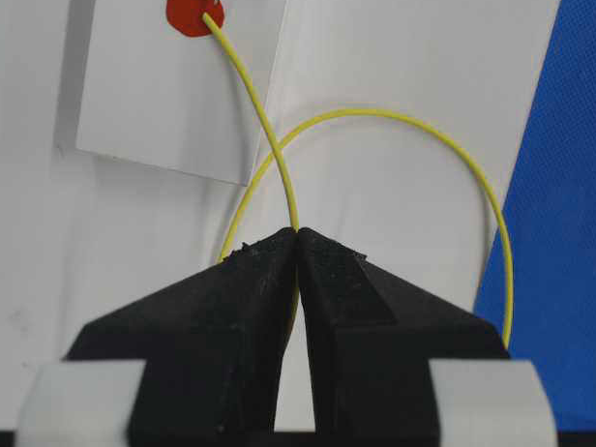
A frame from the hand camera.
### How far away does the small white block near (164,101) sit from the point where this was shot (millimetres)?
183mm.

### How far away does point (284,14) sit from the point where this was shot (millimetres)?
181mm.

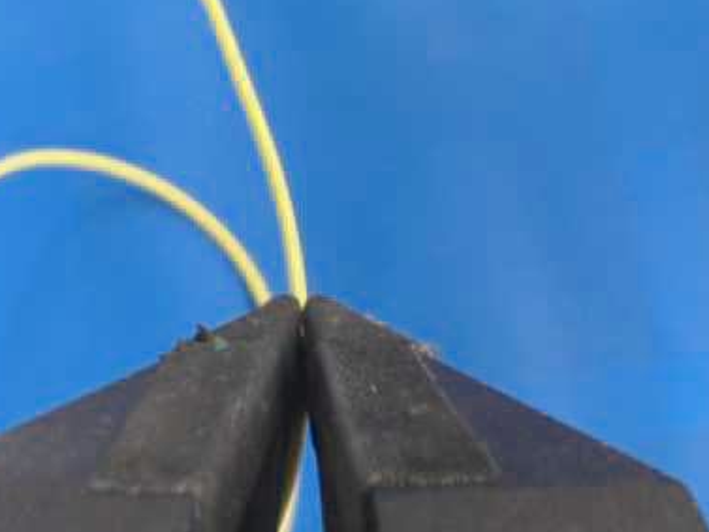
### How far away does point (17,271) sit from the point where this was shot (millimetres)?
268mm.

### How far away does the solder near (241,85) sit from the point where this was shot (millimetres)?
279mm.

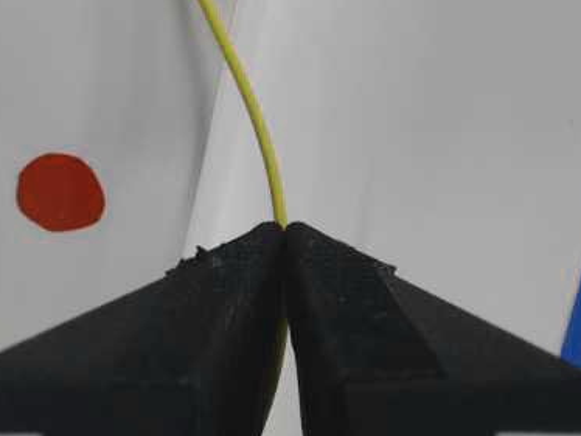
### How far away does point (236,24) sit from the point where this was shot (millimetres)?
192mm.

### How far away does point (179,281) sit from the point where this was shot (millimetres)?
117mm.

